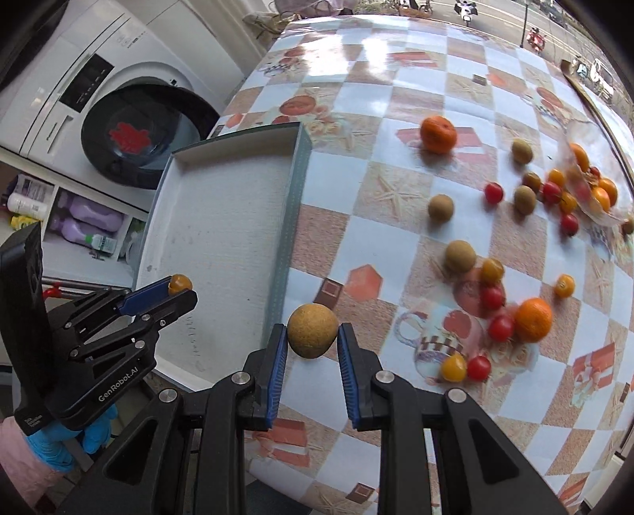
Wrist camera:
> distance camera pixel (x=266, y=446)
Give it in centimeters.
That's 19.7 cm.
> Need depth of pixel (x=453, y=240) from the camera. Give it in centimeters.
The camera is 18.2 cm from pixel (x=453, y=240).
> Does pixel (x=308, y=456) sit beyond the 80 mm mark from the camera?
yes
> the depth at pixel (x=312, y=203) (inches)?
9.1 in, roughly.
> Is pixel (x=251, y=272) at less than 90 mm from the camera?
no
